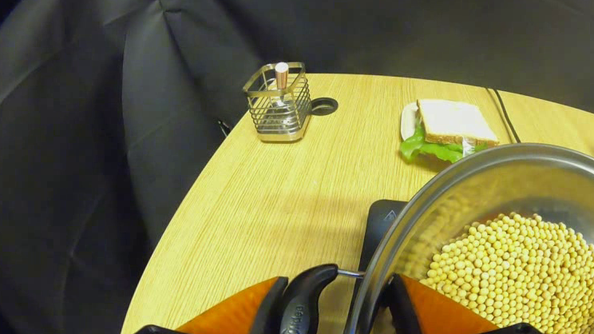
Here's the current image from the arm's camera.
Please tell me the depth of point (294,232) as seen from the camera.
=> 324 millimetres
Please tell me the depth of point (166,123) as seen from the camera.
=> 773 millimetres
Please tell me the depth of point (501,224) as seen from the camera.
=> 144 millimetres
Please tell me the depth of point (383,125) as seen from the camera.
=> 431 millimetres
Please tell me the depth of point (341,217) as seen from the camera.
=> 323 millimetres
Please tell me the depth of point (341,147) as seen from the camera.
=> 414 millimetres
